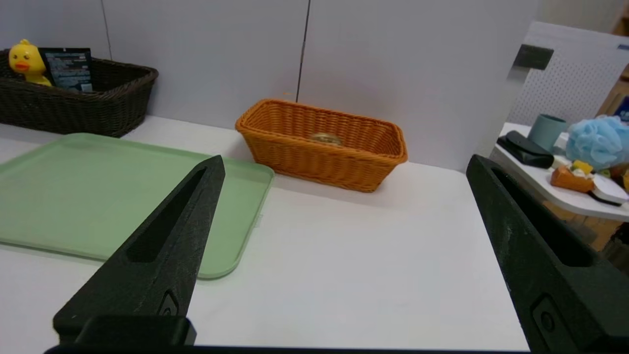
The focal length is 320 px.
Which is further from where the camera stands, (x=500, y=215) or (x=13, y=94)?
(x=13, y=94)

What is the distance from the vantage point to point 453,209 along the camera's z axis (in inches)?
22.39

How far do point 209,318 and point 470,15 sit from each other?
2.087 feet

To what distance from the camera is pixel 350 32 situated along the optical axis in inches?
23.96

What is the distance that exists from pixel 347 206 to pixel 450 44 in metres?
0.373

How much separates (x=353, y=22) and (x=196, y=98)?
1.199ft

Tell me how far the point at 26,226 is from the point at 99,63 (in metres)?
0.433

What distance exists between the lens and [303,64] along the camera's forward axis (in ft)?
2.116

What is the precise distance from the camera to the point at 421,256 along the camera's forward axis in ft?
1.452

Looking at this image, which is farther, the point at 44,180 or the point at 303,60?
the point at 303,60

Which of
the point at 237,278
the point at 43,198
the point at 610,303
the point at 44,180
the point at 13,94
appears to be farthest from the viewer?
the point at 13,94

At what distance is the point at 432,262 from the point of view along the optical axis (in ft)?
1.424

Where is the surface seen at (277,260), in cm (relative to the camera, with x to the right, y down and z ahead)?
(-4.8, 10.0, 39.2)

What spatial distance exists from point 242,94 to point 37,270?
47.0cm

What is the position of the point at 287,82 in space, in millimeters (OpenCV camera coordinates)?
(-63, -202, 665)

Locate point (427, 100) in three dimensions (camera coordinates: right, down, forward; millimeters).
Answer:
(227, -163, 657)

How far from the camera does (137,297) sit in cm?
6.3

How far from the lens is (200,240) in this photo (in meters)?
0.096

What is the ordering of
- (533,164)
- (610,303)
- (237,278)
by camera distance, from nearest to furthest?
1. (610,303)
2. (237,278)
3. (533,164)

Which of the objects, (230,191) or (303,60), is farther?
(303,60)

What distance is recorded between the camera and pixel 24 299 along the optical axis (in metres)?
0.296

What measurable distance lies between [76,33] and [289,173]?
0.538 meters

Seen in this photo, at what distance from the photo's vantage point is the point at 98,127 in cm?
56.0
